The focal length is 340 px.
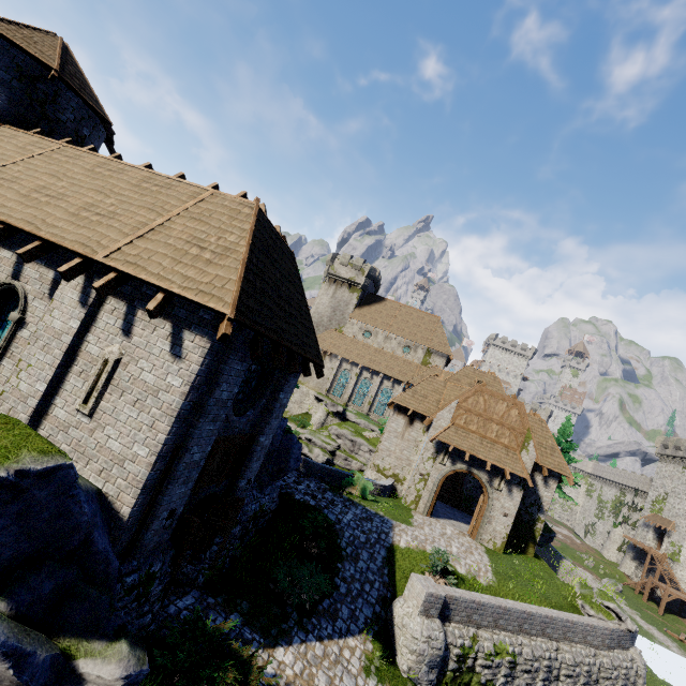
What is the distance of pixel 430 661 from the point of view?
1173cm

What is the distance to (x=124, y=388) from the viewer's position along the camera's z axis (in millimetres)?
7184

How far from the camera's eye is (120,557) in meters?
6.86

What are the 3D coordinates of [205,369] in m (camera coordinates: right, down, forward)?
(-2.87, 0.55, 7.14)

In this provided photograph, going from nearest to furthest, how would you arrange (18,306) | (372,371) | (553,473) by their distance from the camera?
(18,306), (553,473), (372,371)

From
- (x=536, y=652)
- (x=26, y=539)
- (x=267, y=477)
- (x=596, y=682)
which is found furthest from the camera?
(x=596, y=682)

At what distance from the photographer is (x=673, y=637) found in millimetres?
36281

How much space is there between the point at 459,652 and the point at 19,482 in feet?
49.8

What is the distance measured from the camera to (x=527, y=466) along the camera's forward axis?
21328 millimetres

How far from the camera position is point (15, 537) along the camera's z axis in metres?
4.55

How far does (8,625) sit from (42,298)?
6.64 m

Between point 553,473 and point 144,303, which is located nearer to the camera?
point 144,303

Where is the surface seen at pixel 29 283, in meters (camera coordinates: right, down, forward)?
(-7.54, -1.43, 8.25)

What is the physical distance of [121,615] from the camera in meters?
5.36

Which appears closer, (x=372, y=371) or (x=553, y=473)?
(x=553, y=473)

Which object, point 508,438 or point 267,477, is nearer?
point 267,477

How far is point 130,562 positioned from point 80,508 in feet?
8.71

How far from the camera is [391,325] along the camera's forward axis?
163 ft

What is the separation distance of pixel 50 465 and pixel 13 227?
22.2ft

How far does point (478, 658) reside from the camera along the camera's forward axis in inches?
514

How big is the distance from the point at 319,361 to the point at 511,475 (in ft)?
52.9

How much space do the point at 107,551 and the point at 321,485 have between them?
14.0 metres

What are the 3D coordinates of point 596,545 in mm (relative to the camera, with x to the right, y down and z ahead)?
(50580, 40314, 68438)
